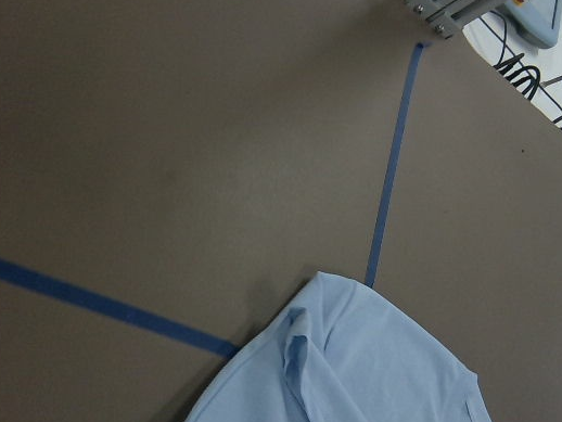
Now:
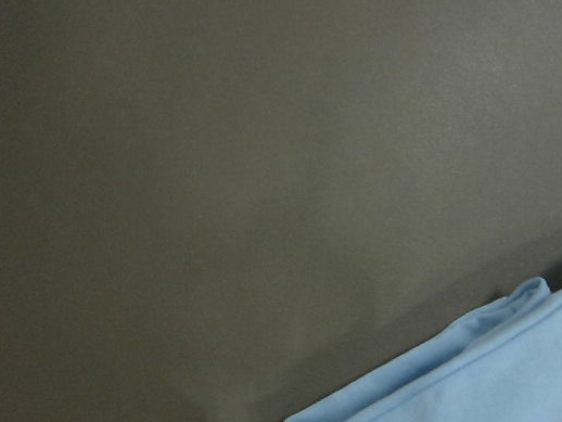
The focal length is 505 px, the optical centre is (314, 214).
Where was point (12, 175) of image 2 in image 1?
out of view
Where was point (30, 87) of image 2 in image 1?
out of view
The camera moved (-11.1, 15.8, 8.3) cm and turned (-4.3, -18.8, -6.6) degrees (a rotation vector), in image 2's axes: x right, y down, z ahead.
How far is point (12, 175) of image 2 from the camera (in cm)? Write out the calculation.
Match in image 1: out of view, so can't triangulate
Depth ≈ 14.9 cm
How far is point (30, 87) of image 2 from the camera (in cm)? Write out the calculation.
Match in image 1: out of view, so can't triangulate
Depth ≈ 15.3 cm
